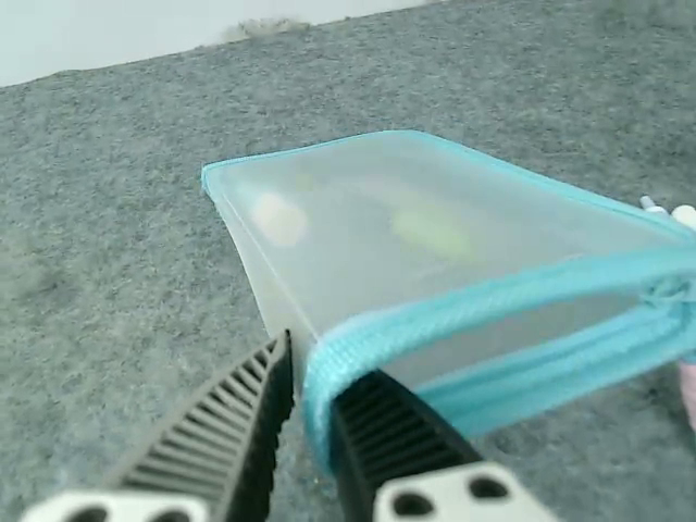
What depth does the camera see pixel (276,134) at?
Answer:
32.0 centimetres.
Looking at this photo, what's the depth of pixel (622,397)?
Answer:
19.7 centimetres.
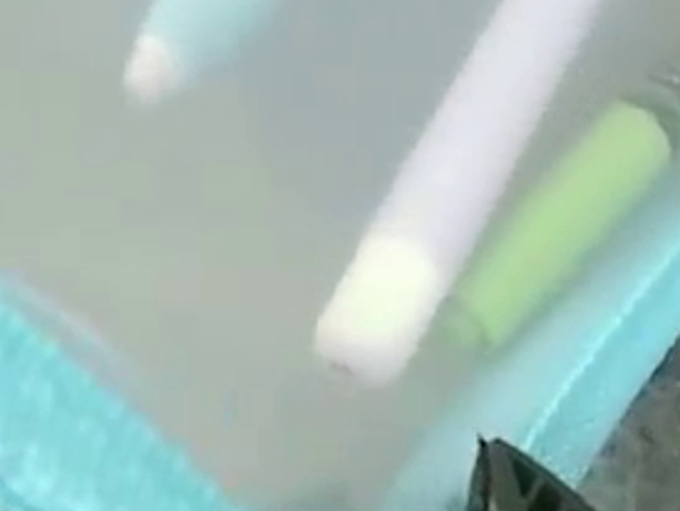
What depth does the camera see pixel (629,504) at?
Answer:
18.1 centimetres.
Looking at this photo, what's the depth of pixel (326,400)?
Answer:
17.2 centimetres.
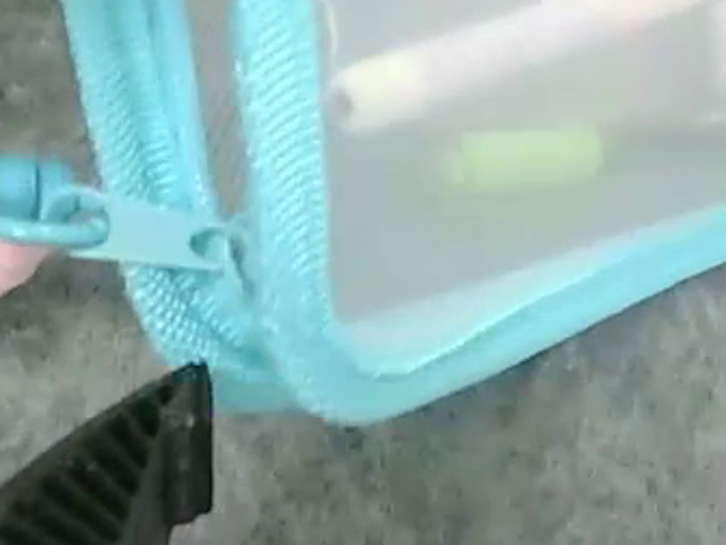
What depth does the camera see pixel (227,461) at?
Answer:
19.4 centimetres.
Looking at this photo, what's the depth of pixel (582,364)?
Answer:
23.3 centimetres.
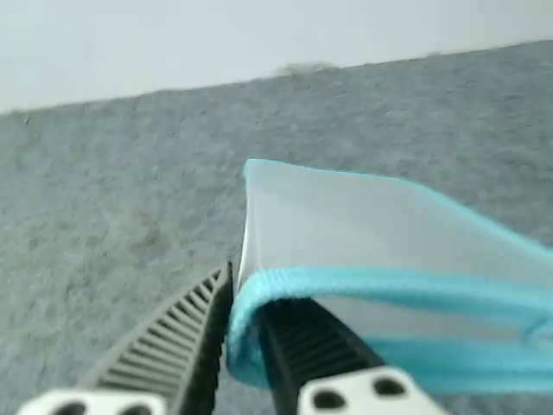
What depth does the camera see pixel (146,104) at?
Answer:
42.5 centimetres.
Looking at this photo, what's the depth of pixel (523,38)?
Answer:
42.8 centimetres.
